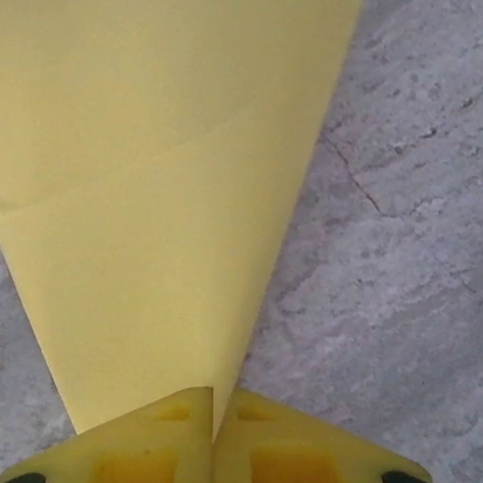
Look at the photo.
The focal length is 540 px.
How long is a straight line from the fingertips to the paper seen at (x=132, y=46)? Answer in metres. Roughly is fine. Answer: around 0.07 m
